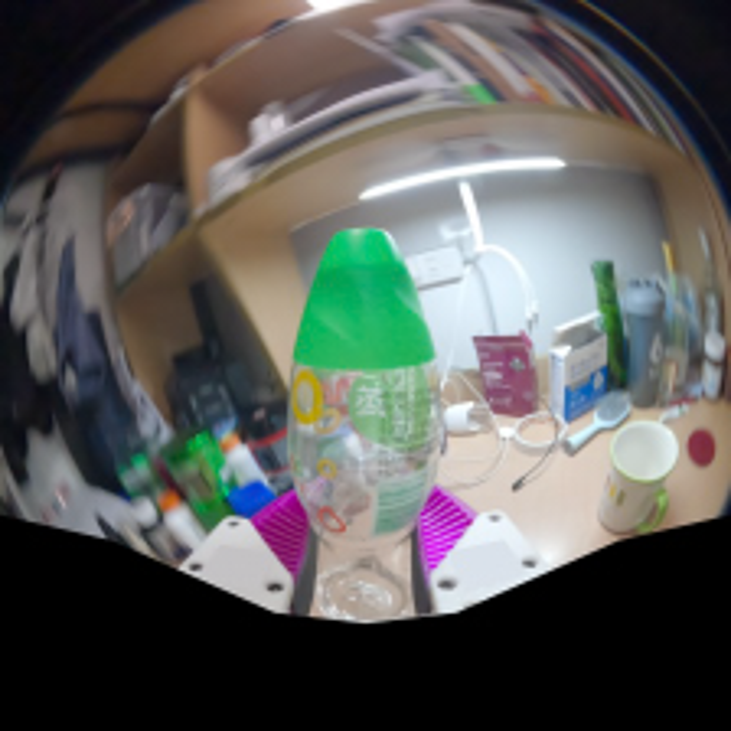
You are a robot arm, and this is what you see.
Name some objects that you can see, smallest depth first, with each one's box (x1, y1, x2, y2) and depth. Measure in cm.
1. white cable: [460, 183, 538, 333]; 34.5 cm
2. blue and white box: [548, 333, 607, 421]; 36.4 cm
3. white cable: [441, 372, 509, 490]; 39.4 cm
4. maroon packet: [473, 333, 538, 418]; 44.1 cm

